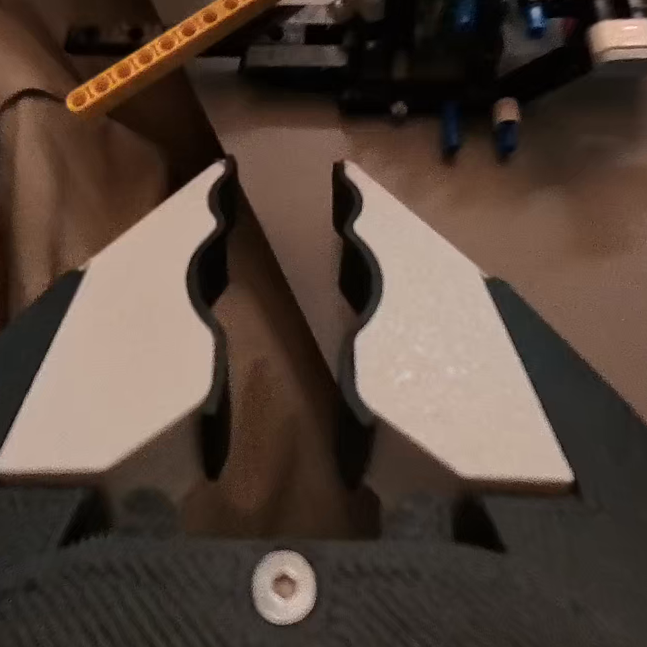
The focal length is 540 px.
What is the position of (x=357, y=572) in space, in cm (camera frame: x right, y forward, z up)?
(0.3, 5.7, -2.2)

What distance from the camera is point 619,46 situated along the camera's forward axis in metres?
0.125

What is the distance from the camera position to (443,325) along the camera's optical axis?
8.6 centimetres

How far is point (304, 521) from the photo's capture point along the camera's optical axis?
163 millimetres

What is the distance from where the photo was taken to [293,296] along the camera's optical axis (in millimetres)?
170

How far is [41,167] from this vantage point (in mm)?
177

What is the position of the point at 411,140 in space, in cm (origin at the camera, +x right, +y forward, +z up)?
(2.8, 16.7, 6.0)

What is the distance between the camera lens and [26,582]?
54 millimetres

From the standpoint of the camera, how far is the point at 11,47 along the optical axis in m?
0.185

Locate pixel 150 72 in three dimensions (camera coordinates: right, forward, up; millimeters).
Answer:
(-53, 151, 77)

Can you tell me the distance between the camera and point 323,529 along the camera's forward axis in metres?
0.163

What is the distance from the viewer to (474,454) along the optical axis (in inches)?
2.81

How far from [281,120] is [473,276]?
0.104 m
